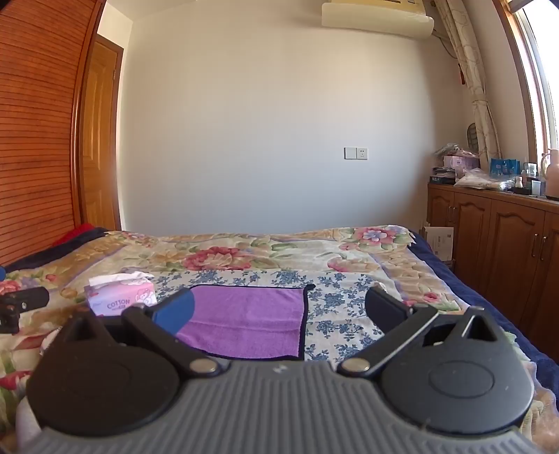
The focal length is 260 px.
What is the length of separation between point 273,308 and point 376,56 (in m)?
1.96

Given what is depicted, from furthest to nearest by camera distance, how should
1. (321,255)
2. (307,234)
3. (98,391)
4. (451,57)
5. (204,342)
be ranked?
(451,57) → (307,234) → (321,255) → (204,342) → (98,391)

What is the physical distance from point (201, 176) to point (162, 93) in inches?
30.95

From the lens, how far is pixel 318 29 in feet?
5.05

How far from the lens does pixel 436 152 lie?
163.0 cm

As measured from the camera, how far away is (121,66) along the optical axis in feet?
5.36

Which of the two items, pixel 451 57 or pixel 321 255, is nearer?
pixel 321 255

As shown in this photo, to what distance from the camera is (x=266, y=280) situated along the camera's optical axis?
663mm

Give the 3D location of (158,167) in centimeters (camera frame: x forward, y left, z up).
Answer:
(185.4, 96.5, 48.3)

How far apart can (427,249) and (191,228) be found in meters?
1.65

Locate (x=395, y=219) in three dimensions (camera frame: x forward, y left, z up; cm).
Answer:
(181.2, -86.1, 6.7)

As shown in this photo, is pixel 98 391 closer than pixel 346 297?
Yes

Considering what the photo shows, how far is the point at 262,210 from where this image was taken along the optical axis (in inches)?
73.77

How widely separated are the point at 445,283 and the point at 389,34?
1.95 metres

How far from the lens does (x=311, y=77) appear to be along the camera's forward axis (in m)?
1.64

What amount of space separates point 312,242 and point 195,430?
988 mm

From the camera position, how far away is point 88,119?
4.648 feet

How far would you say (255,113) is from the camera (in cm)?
172.7

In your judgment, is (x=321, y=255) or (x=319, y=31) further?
(x=319, y=31)

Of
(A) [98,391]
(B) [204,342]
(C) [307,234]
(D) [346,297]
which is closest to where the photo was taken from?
(A) [98,391]

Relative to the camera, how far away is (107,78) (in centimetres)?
152.4

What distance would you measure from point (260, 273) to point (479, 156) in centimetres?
163.2

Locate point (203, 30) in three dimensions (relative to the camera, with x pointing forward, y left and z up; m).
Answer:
(1.582, 0.629, 1.620)
